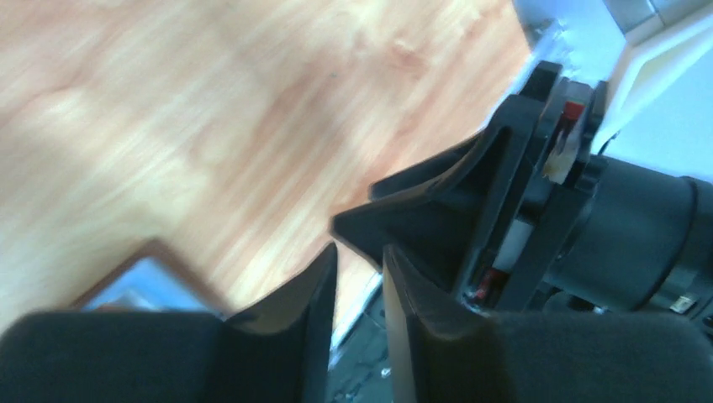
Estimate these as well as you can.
(1) The point at (x=55, y=226) — depth?
(A) 11.6 cm
(B) 52.0 cm
(C) 31.6 cm
(D) 19.2 cm
Solution: (D)
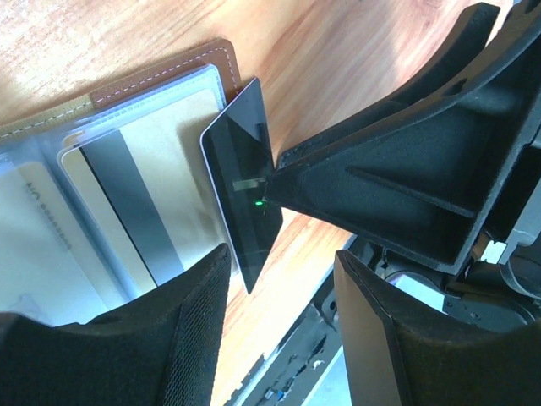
(2) The point at (x=443, y=193) — depth?
(A) 13.6 cm
(B) 28.8 cm
(C) 6.4 cm
(D) 3.0 cm
Solution: (A)
